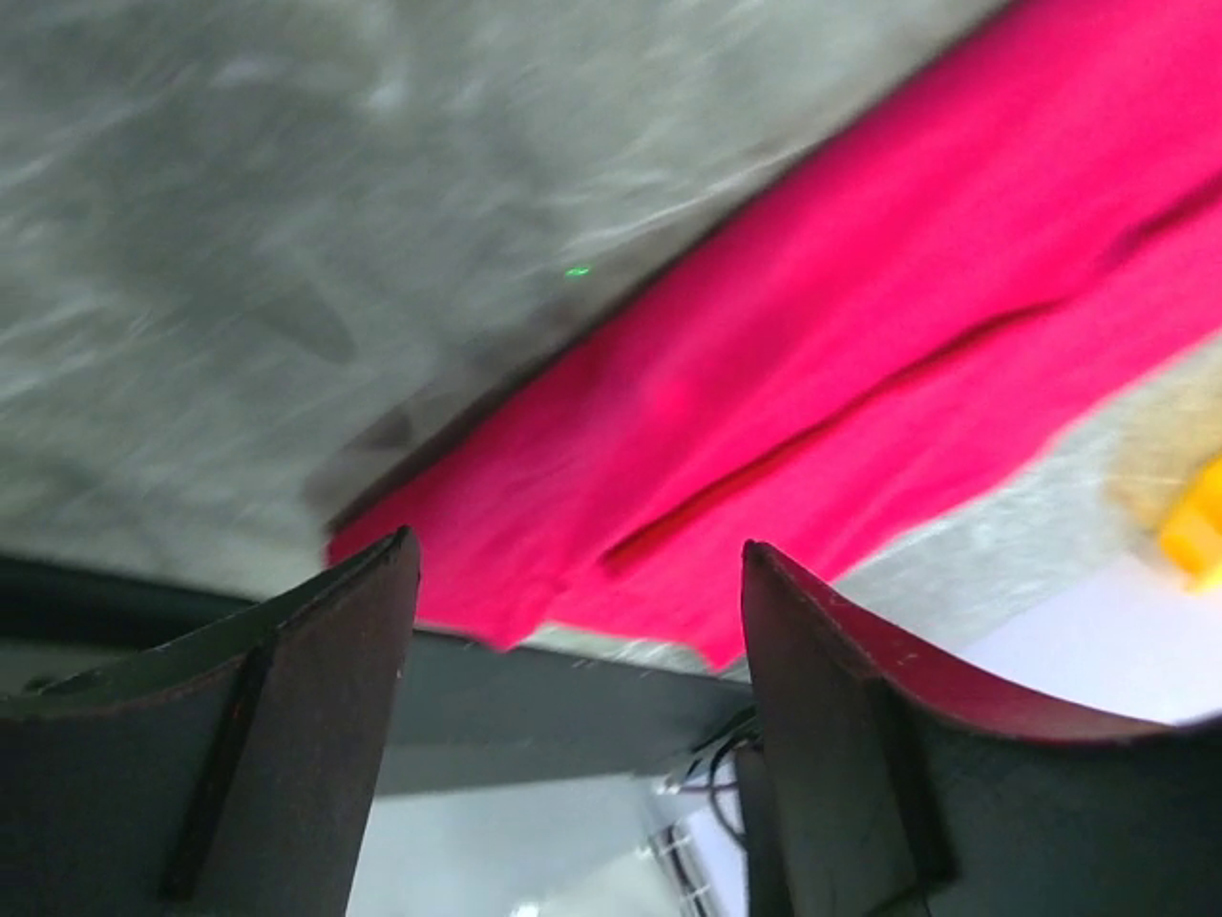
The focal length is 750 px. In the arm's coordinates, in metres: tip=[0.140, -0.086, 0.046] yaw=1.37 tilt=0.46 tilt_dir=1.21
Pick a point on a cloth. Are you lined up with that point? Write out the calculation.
Cloth: pixel (995, 253)
Going straight down, the gripper lands at: (513, 424)
Gap right in the image: about 0.134 m
Gap up in the image: about 0.006 m
Image right, in the arm's axes = (cos(yaw), sin(yaw)) = (cos(1.37), sin(1.37)) = (0.199, 0.980)
Image up, in the arm's axes = (-sin(yaw), cos(yaw)) = (-0.980, 0.199)
Move = gap right * image right + gap up * image up = 0.134 * (0.199, 0.980) + 0.006 * (-0.980, 0.199) = (0.021, 0.133) m
New position = tip + move = (0.140, -0.086) + (0.021, 0.133) = (0.161, 0.047) m
Length of the move = sqrt(0.021^2 + 0.133^2) = 0.135 m
Lined up (within 0.02 m)? 0.135 >= 0.02, so no
